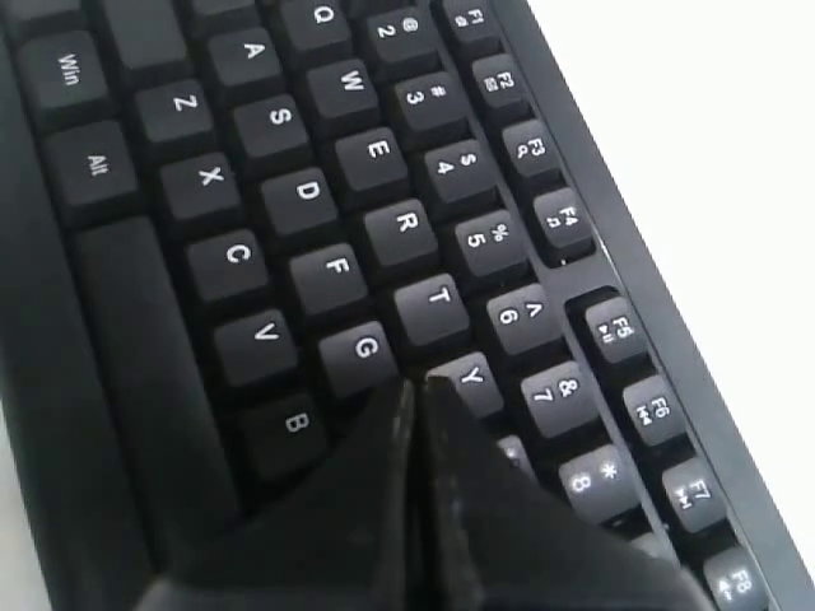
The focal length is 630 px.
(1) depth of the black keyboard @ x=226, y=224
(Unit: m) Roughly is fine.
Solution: 0.14m from the camera.
